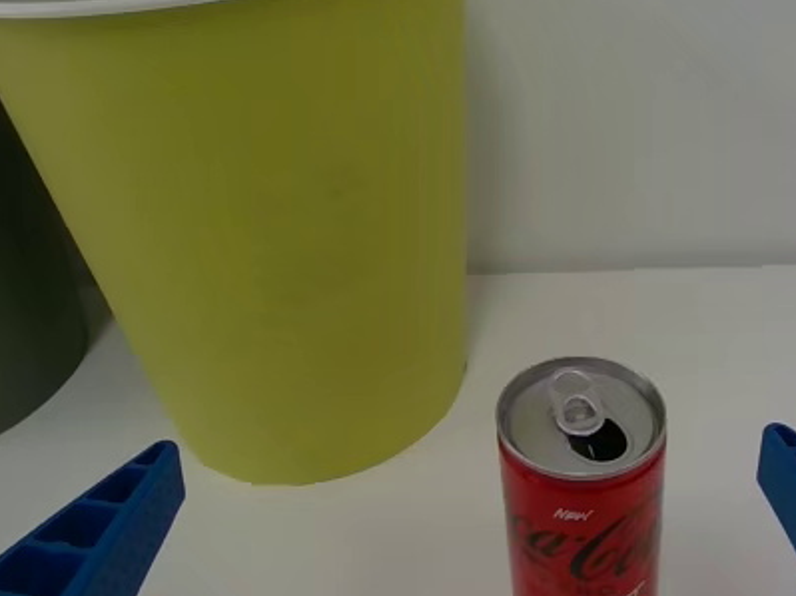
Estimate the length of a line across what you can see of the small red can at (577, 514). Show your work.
Actual size ≈ 4.7 cm
Endpoints: (507, 514), (659, 514)
Apparent size = 659 − 507 = 152 px
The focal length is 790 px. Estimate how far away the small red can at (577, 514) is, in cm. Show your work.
Distance = focal length × actual size ÷ apparent size = 790 × 4.7 ÷ 152 = 24.4 cm
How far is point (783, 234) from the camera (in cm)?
48.1
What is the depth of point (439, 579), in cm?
31.3
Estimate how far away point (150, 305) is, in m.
0.311
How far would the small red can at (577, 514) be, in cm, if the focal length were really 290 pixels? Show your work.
Distance = focal length × actual size ÷ apparent size = 290 × 4.7 ÷ 152 = 9.0 cm
